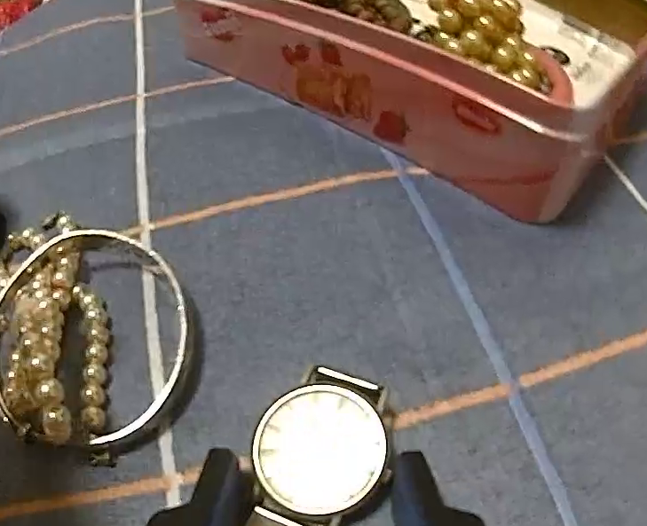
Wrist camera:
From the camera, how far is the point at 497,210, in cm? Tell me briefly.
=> From the lens, the point at 497,210 is about 18.4cm away.
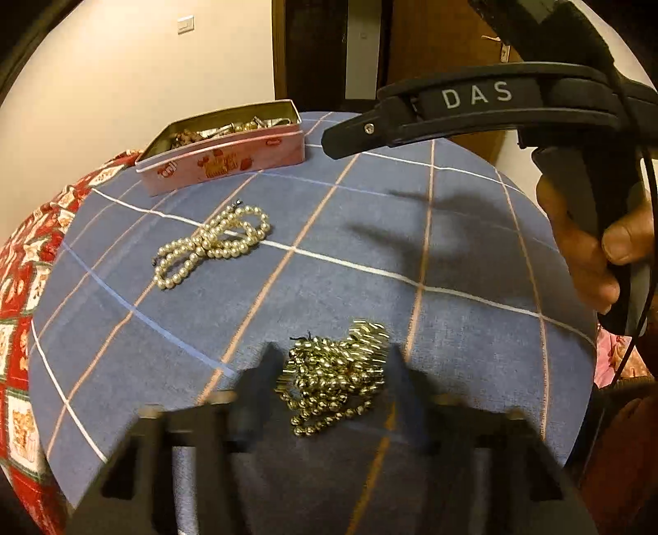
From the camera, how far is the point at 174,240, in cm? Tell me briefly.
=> From the lens, the point at 174,240 is about 18.4cm away.
